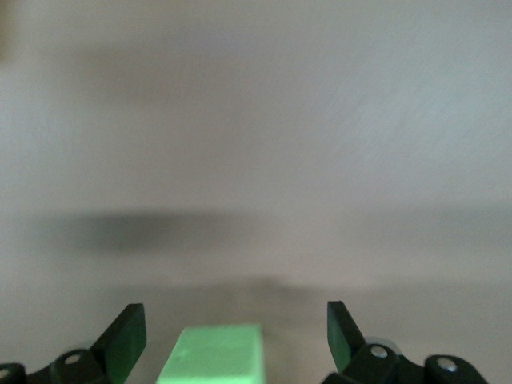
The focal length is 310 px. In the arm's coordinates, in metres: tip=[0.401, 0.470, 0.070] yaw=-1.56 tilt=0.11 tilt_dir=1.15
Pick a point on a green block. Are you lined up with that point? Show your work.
Green block: at (210, 355)
Going straight down, the gripper lands at: (252, 265)
Error right in the picture ≈ -0.025 m
Error up in the picture ≈ -0.048 m
Picture right, in the arm's axes = (cos(yaw), sin(yaw)) = (cos(-1.56), sin(-1.56)) = (0.011, -1.000)
Picture up, in the arm's axes = (-sin(yaw), cos(yaw)) = (1.000, 0.011)
Move = error right × picture right + error up × picture up = -0.025 × (0.011, -1.000) + (-0.048) × (1.000, 0.011) = (-0.048, 0.024) m
New position = tip + move = (0.401, 0.470) + (-0.048, 0.024) = (0.353, 0.494) m
Length of the move = √((-0.048)² + 0.024²) = 0.054 m
Lined up (within 0.02 m)? 0.054 ≥ 0.02, so no
